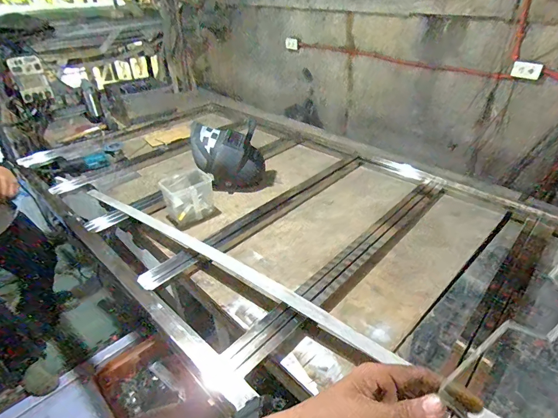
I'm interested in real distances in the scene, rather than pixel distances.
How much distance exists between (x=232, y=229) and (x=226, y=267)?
178 millimetres

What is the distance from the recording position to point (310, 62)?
2516 millimetres

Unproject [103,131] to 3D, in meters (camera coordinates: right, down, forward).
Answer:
(-1.036, -0.458, 2.029)

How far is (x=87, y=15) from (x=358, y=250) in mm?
2221

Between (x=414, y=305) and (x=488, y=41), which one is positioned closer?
(x=414, y=305)

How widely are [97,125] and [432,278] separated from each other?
6.278 feet

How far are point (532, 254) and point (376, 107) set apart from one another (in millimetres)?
1537

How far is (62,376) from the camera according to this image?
1.541 m

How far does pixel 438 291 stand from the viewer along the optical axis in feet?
3.182

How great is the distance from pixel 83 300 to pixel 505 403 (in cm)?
170.8

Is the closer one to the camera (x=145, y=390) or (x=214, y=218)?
(x=214, y=218)

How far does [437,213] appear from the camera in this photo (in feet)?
4.122

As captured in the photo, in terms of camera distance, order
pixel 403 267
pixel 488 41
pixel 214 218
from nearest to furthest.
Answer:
pixel 403 267 < pixel 214 218 < pixel 488 41

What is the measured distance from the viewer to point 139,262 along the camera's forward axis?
1457 millimetres

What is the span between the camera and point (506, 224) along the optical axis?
3.842 ft

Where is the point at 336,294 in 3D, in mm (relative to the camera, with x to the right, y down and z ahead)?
(163, 245, 957)

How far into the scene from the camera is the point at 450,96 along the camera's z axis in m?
1.939

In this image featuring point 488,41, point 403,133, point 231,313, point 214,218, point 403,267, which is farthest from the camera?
point 403,133

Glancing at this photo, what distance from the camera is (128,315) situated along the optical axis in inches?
67.89

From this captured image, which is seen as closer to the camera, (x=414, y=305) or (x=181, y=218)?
(x=414, y=305)

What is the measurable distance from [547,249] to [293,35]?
2149mm

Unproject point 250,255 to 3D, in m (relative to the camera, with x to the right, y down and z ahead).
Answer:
(-0.095, 0.153, 1.113)

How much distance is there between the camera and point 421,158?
7.190 feet
